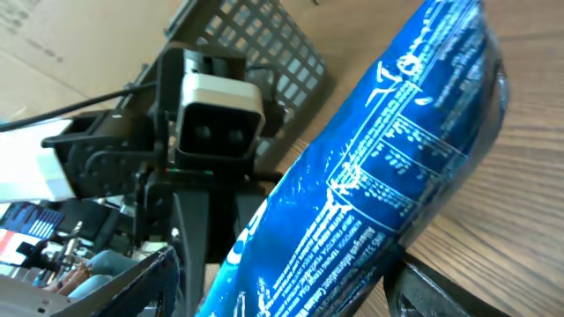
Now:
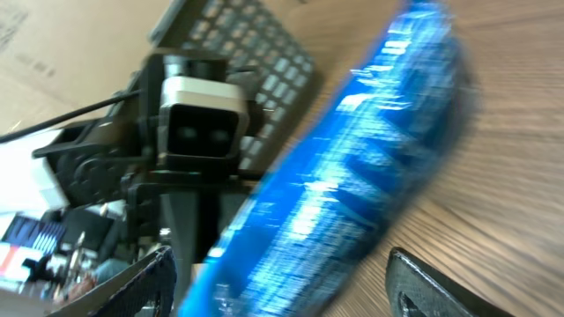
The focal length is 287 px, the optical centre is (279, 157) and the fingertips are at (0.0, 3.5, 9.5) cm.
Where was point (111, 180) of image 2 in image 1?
[121, 174]
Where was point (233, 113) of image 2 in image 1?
[252, 113]
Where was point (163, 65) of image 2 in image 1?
[183, 61]
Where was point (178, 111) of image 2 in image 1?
[195, 109]
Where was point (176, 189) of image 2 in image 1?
[189, 189]
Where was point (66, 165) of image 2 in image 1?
[76, 156]
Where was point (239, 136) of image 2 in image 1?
[255, 137]
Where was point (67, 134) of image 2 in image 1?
[77, 124]
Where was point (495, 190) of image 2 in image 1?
[510, 207]
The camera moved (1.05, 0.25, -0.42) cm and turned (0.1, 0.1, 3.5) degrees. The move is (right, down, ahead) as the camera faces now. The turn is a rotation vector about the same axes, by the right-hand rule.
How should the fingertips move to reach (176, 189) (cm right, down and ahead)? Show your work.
Match in image 1: (189, 189)
Lens distortion: small
With the camera's turn undone = (189, 189) rotated by (-0.1, -0.1, -3.5) degrees = (191, 195)
Shift in x = 191 − 176 = 15 px
Pixels from centre = 191 − 279 = -88 px
Depth = (focal length × move right − pixels from centre × move ahead) / shift = (287 × 1.05 − (-88) × (-0.42)) / 15 = (301.35 − 36.96) / 15 = 264.39 / 15 = 17.6 cm
Right of the camera = (x − centre x) × depth / focal length = (176 − 279) × 17.6 / 287 = -6.3 cm
Down from the camera = (y − centre y) × depth / focal length = (189 − 157) × 17.6 / 287 = 2.0 cm
From the fingertips = (right, down, depth) − fingertips = (-6.3, 2.0, 17.6) − (0.0, 3.5, 9.5) = (-6.3, -1.5, 8.1) cm
Would the fingertips close on that exact spot? no
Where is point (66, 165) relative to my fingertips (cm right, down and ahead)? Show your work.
Match in image 1: (76, 156)
Lens distortion: small
With the camera's turn undone = (76, 156) rotated by (-0.1, -0.1, -3.5) degrees = (76, 169)
Shift in x = 76 − 66 = 10 px
Pixels from centre = 76 − 279 = -203 px
Depth = (focal length × move right − pixels from centre × move ahead) / shift = (287 × 1.05 − (-203) × (-0.42)) / 10 = (301.35 − 85.26) / 10 = 216.09 / 10 = 21.6 cm
Right of the camera ≈ -16.2 cm
Down from the camera ≈ 0.6 cm
From the fingertips = (right, down, depth) − fingertips = (-16.2, 0.6, 21.6) − (0.0, 3.5, 9.5) = (-16.2, -2.9, 12.1) cm
Would the fingertips close on that exact spot? no
